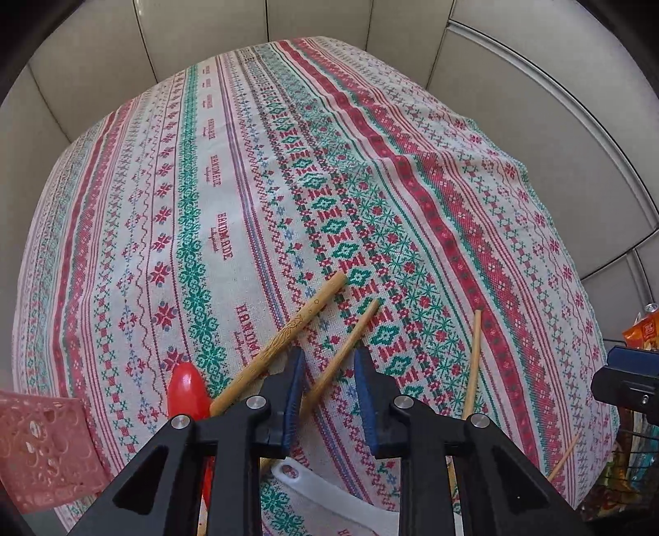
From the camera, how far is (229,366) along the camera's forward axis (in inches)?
4.88

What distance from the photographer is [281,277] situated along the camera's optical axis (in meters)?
0.14

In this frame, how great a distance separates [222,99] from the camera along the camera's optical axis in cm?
21.5

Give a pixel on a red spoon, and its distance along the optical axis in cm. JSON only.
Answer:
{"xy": [188, 392], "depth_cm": 10.8}

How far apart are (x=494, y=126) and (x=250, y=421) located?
2.595ft

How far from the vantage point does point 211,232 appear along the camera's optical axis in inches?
5.88

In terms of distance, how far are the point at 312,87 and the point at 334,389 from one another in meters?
0.30

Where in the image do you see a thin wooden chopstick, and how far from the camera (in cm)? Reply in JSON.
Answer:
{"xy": [342, 355], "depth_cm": 12.9}

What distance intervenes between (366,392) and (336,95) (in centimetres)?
28.1

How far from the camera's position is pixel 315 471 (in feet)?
0.36

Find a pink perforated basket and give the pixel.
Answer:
(41, 445)

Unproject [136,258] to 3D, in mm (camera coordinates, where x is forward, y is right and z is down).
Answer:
(144, -142, -23)

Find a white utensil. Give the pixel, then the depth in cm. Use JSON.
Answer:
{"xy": [321, 487], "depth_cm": 10.6}

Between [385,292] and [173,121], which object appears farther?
[173,121]

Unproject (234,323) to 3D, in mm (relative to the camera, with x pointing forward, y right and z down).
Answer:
(132, -53, 19)

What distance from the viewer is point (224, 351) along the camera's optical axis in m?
0.13

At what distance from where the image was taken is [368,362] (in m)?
0.10

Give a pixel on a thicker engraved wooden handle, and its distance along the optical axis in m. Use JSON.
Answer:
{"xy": [288, 334], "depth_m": 0.129}

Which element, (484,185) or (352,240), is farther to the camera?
(484,185)

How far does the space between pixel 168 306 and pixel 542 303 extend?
0.27 m

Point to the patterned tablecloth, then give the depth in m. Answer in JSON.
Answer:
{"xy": [247, 186], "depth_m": 0.170}

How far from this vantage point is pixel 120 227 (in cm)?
15.4

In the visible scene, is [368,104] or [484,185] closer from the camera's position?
[484,185]
